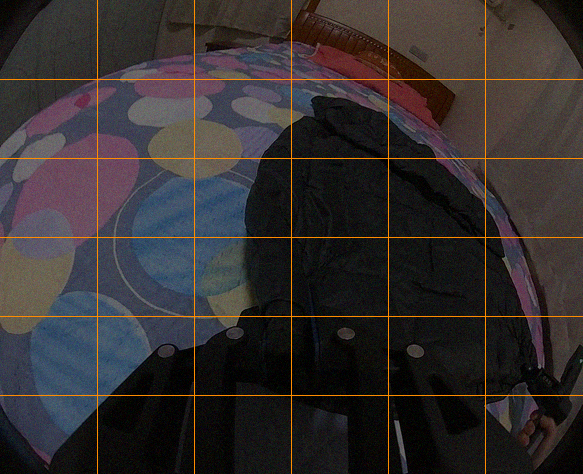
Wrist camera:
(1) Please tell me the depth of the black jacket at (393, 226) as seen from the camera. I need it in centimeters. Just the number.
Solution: 23.3
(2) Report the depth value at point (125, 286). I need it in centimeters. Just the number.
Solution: 11.1
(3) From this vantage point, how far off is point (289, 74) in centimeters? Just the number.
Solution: 59.7
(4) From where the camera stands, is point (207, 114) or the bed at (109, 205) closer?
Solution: bed at (109, 205)
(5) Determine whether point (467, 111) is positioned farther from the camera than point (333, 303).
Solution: Yes.
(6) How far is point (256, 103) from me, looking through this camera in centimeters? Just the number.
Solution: 32.9
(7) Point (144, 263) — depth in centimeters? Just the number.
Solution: 12.5
